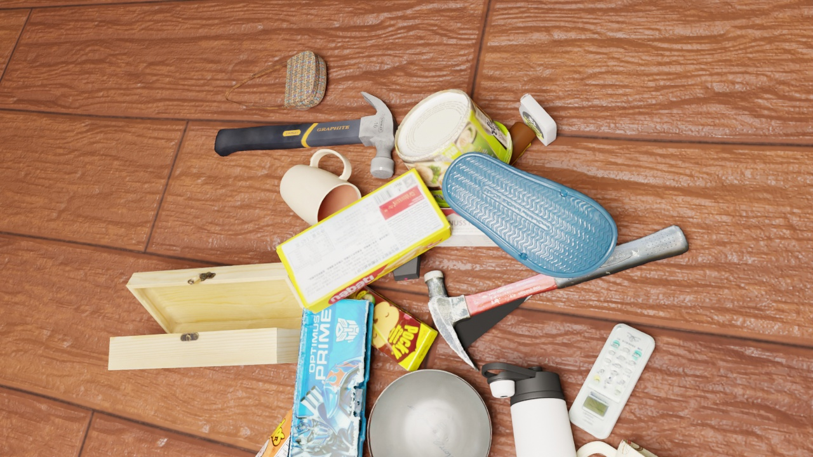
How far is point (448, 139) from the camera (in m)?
0.729
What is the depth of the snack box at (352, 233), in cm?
72.1
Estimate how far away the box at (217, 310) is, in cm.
80.0
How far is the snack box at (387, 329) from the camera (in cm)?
77.7
